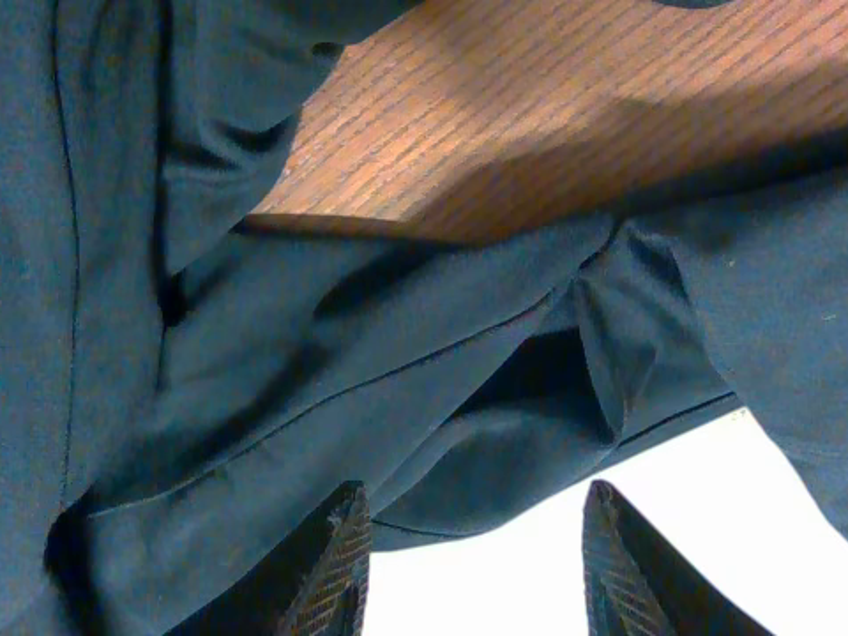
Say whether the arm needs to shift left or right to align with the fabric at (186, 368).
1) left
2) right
1)

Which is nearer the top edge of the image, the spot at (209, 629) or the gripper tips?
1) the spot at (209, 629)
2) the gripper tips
2)

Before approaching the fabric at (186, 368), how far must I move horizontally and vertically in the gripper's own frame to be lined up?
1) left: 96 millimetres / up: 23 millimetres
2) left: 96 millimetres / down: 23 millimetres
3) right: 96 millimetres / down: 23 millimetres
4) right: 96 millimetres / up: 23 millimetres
2)

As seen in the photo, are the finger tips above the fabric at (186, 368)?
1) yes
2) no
2)

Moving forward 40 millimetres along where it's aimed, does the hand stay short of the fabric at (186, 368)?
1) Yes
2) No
1)

